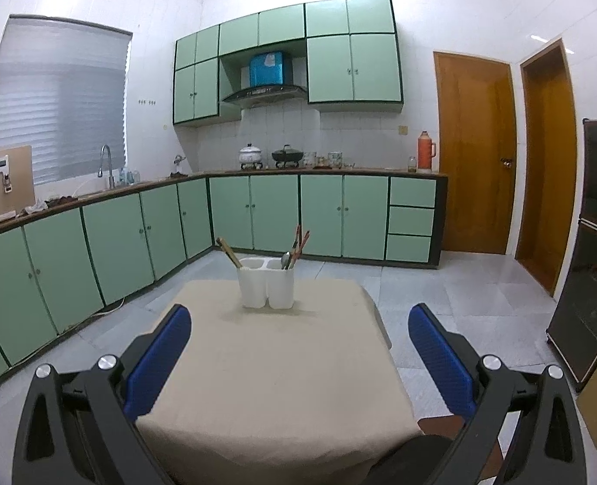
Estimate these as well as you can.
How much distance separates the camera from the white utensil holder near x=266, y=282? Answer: I'd estimate 0.69 m.
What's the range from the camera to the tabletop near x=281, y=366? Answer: It's 0.50 m away.
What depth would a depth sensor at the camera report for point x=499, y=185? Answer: About 2.04 m.
